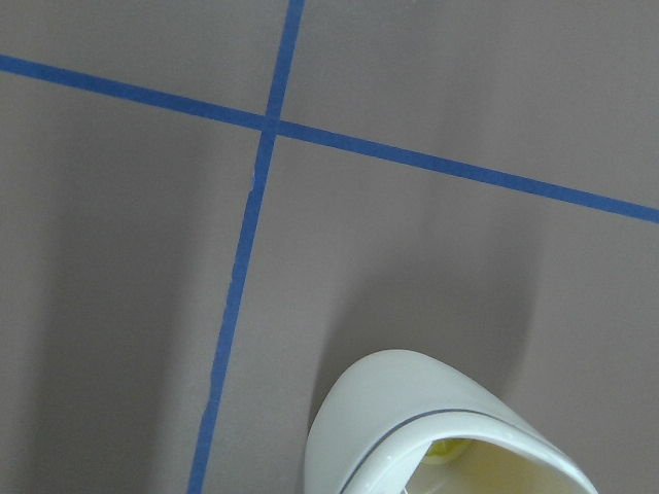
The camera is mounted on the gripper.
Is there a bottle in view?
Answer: no
At what distance from the camera does the cream bowl located at (443, 436) appear? Tell me briefly.
Answer: Depth: 21.0 cm.
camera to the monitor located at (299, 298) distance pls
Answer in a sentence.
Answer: I can't spot any monitor.
